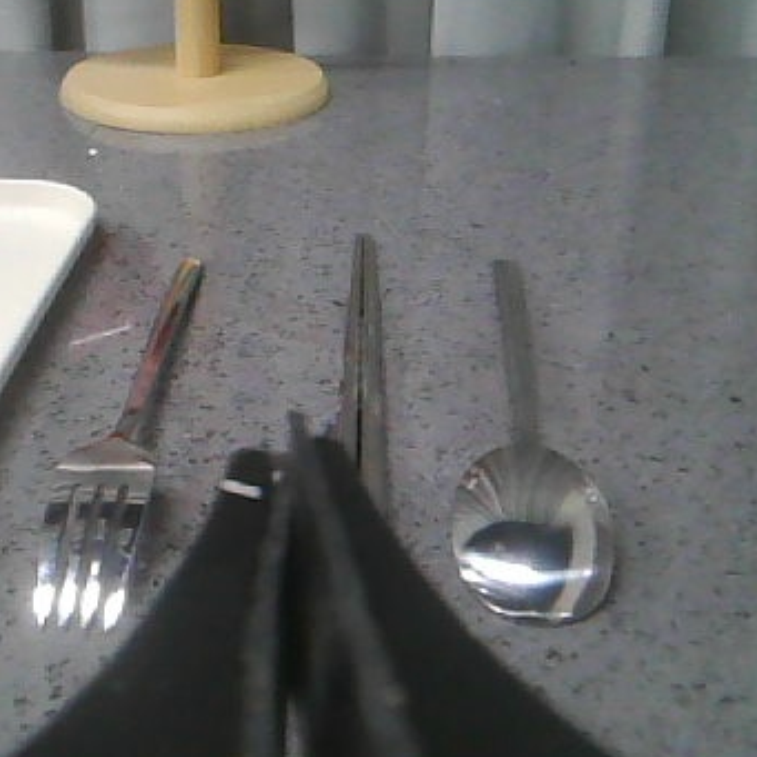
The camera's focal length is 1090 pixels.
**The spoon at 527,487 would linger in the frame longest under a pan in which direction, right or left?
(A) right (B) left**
(A)

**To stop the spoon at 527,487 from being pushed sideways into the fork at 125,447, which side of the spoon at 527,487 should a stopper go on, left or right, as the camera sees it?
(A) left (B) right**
(A)

